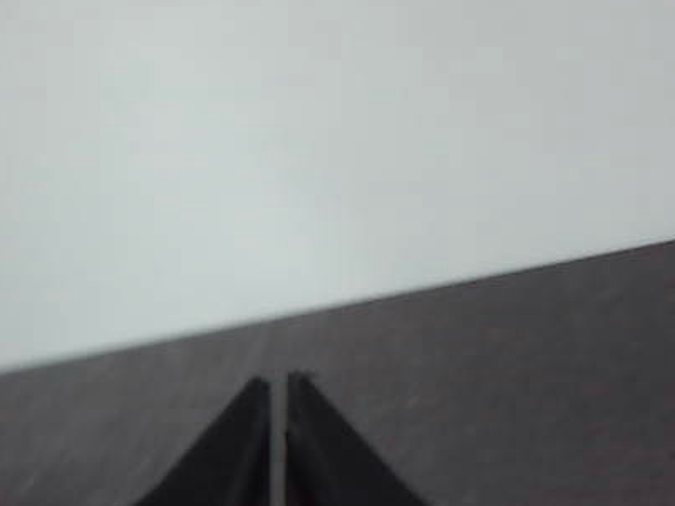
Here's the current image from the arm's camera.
Estimate the camera's range to the surface at column 119, row 490. Use a full sentence.
=> The depth of the surface at column 119, row 490 is 61.6 cm.
how far away is the surface at column 360, row 374 from the camera in this shot
Use a full sentence.
=> The depth of the surface at column 360, row 374 is 67.2 cm.
Determine whether the surface at column 429, row 438 is positioned farther from the camera than the surface at column 546, row 302. (yes/no)
=> no
What's the distance from my viewpoint to the surface at column 171, row 2? Use a full sentence.
=> The range from the camera to the surface at column 171, row 2 is 70.8 cm.
So how far away from us is the surface at column 437, row 98 in this picture? Use a full sentence.
=> The surface at column 437, row 98 has a depth from the camera of 71.1 cm.
